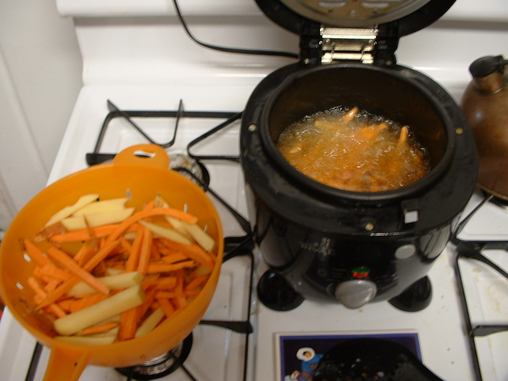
The depth of the fryer lid hinge at (x=348, y=44) is 635 mm.
The raw carrot stick at (x=151, y=214) lies at roughly 613 mm from the camera.
Looking through the camera, the silver control knob at (x=355, y=292) is about 530 mm away.
The raw potato stick at (x=100, y=311) and the silver control knob at (x=355, y=292) are 242 mm apart.
In camera coordinates, point (x=156, y=70) has a depth of 804 mm.
The 3D distance between the raw carrot stick at (x=151, y=214) and point (x=25, y=282) comes to 145 mm.
The Euclidean distance from the fryer lid hinge at (x=348, y=44) to point (x=96, y=142) measures 342 mm.
